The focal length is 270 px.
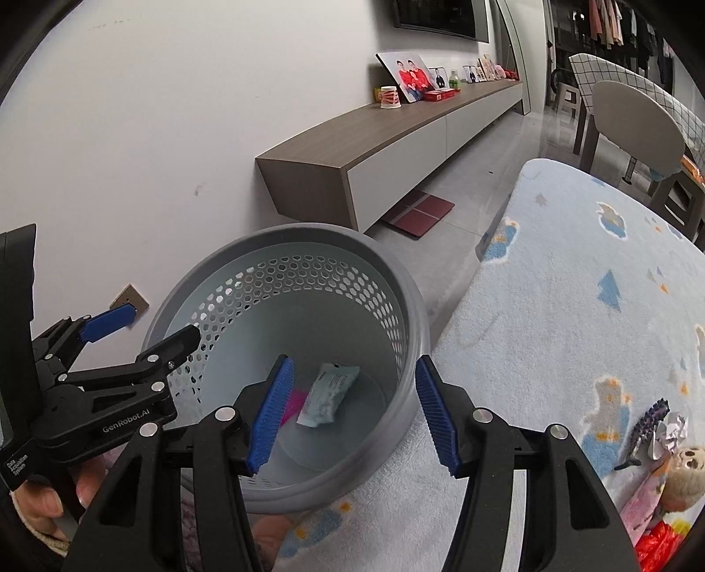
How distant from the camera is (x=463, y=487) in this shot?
0.413 feet

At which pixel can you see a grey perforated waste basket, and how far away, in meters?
(414, 308), 0.186 meters

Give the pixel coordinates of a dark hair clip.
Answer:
[646,429]

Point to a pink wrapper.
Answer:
(641, 506)

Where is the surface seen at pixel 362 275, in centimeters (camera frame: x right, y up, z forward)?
(0.9, 2.4, 26.4)

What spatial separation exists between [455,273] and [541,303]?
626 mm

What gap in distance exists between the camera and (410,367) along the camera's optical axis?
0.524 ft

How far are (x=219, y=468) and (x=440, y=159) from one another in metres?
1.017

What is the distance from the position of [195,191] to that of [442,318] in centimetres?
73.6

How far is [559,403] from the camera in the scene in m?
0.141

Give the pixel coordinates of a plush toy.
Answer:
(685, 480)

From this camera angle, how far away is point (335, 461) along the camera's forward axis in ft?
1.113

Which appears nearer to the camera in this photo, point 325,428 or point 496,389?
point 496,389

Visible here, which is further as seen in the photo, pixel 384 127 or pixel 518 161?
pixel 518 161

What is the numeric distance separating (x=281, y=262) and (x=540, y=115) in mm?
3470

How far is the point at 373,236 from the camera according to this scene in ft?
3.058

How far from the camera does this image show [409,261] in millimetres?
845

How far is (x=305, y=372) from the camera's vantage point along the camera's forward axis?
1.396 ft

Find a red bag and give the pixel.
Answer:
[661, 546]

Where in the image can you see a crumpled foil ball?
[672, 436]

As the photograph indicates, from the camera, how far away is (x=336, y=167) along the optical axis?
0.505 m

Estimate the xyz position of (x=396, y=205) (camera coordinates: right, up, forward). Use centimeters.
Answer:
(16.6, 37.2, 100.7)

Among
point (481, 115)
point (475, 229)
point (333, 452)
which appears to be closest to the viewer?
point (333, 452)
